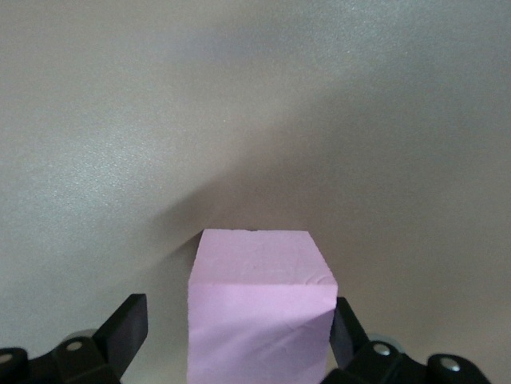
<question>How much left-right adjustment before the fingers are lined up with the pink block @ (263,286)? In cm, please.</question>
<answer>1.3 cm right, more or less.</answer>
<question>In the gripper's own frame, where vertically is the pink block @ (263,286) compared with the gripper's line of pointing? In cm, please.</question>
<answer>Moving 2.8 cm up aligns it.</answer>
<question>Can you tell how far the pink block @ (263,286) is from the camera? In cm, please.</question>
<answer>Roughly 12.6 cm.</answer>
